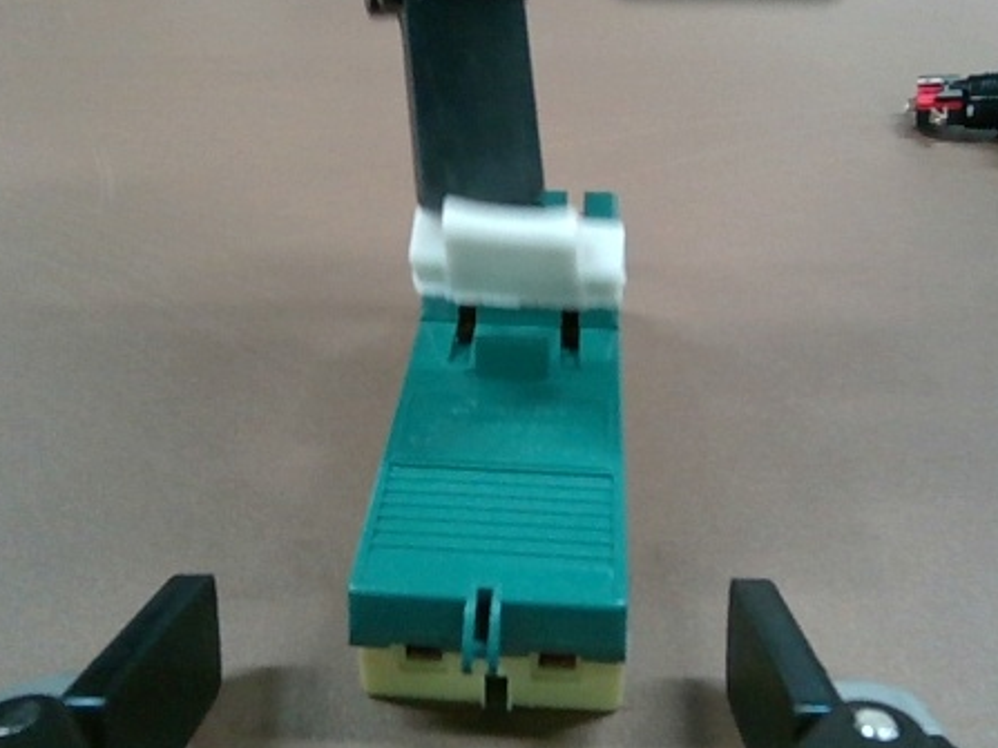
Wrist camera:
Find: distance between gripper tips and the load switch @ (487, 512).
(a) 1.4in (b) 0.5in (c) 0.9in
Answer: (a) 1.4in
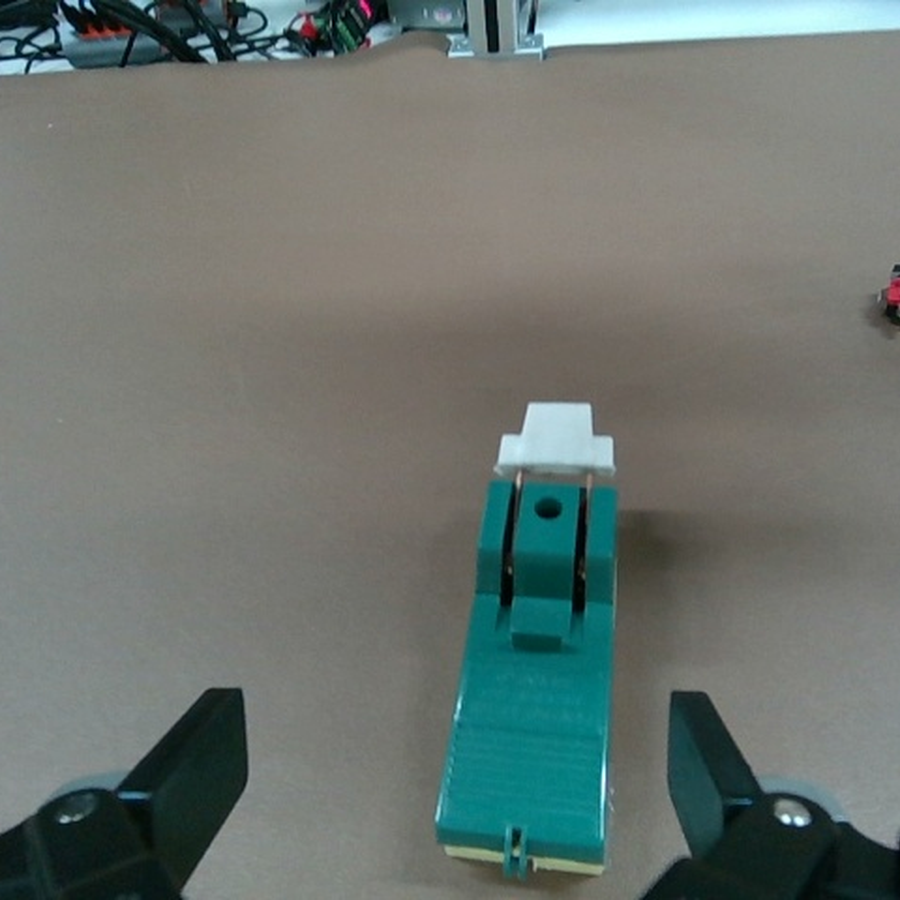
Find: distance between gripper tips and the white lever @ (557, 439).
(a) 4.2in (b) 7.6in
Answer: (a) 4.2in
